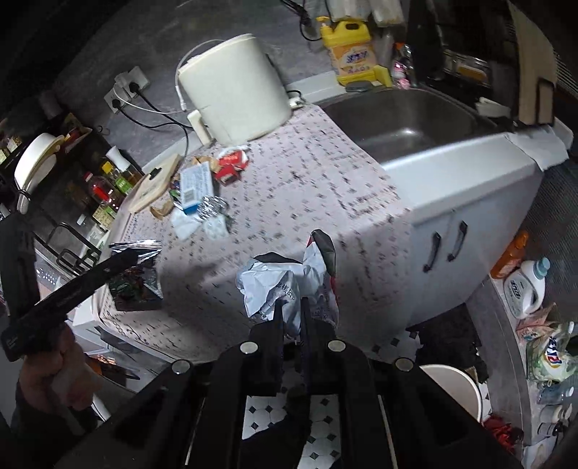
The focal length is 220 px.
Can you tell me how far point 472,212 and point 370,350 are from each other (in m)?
0.879

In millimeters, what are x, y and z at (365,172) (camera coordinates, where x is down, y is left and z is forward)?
(-104, -107, 284)

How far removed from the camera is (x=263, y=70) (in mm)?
365

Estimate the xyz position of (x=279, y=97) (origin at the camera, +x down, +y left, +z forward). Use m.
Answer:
(-0.346, 0.022, 0.428)

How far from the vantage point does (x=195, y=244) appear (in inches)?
13.53

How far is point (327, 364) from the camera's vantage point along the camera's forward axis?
0.071 m

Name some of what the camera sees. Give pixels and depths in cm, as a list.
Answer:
- white bucket (451,382): 28.5 cm
- sink (404,119): 49.6 cm

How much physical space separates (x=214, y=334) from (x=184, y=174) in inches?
13.24

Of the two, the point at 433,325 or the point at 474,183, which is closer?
the point at 474,183

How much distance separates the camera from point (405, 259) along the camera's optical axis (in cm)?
31.0

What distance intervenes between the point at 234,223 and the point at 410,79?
0.603m

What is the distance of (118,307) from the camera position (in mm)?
198

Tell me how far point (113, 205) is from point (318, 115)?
2.269 feet

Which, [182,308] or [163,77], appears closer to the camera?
[182,308]

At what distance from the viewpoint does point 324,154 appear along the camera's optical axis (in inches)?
13.50

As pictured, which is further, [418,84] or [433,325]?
[433,325]

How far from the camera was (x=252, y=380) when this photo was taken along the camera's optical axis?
0.064 meters

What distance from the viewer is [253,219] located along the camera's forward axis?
0.322 metres
